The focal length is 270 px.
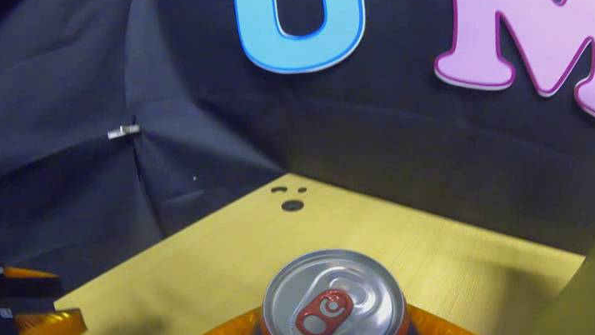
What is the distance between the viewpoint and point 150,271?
1.494 feet

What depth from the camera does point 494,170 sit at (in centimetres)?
37.1

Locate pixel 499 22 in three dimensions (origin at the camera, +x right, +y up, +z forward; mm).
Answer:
(260, 243, 236)

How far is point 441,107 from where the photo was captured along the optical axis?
380 mm

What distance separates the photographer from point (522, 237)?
1.290 feet

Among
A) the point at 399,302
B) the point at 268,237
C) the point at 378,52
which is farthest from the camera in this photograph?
the point at 268,237

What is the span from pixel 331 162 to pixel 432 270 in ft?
1.21

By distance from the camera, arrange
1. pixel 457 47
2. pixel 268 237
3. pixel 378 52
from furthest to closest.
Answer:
pixel 268 237
pixel 378 52
pixel 457 47

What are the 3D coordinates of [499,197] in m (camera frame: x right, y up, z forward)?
(0.370, -0.053, 0.391)

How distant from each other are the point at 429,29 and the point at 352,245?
453 mm

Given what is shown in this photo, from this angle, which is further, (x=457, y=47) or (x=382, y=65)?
(x=382, y=65)

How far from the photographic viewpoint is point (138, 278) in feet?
1.42

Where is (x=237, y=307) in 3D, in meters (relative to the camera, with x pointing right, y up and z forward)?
(-0.103, -0.244, 0.364)

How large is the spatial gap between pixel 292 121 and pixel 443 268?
48.0cm

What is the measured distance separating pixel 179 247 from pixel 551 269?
77.7 cm

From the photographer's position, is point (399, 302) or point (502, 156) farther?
point (502, 156)

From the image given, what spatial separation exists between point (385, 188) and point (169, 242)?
523 mm

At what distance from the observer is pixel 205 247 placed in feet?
1.74

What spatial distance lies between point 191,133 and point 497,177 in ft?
2.73

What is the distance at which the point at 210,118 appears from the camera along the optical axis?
0.79 m

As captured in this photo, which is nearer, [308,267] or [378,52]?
[308,267]

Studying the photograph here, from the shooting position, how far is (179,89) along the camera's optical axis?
763mm

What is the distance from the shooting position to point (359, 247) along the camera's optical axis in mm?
475
